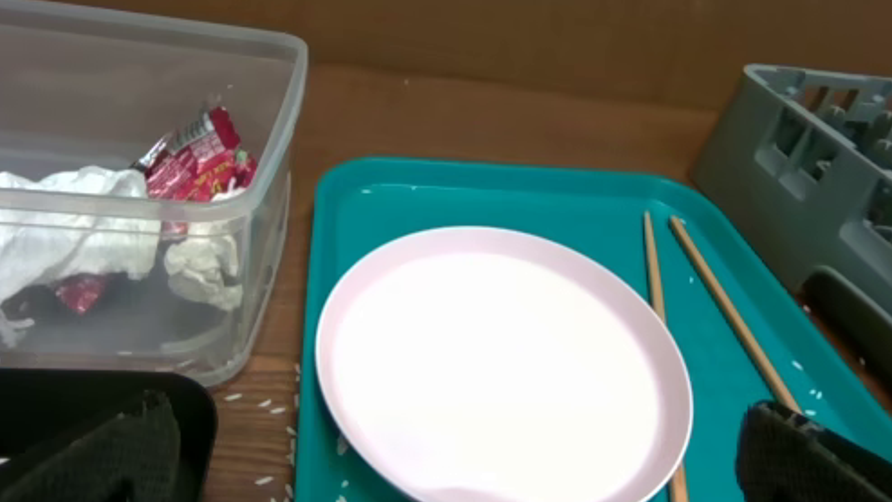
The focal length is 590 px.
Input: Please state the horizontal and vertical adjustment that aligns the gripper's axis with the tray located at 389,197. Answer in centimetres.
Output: 5.1 centimetres to the left and 9.9 centimetres down
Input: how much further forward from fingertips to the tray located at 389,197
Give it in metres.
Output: 0.308 metres
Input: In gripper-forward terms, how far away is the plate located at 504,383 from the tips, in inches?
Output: 6.3 inches
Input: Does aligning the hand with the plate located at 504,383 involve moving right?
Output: Yep
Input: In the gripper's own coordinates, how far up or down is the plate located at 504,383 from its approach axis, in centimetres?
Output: 13.5 centimetres down
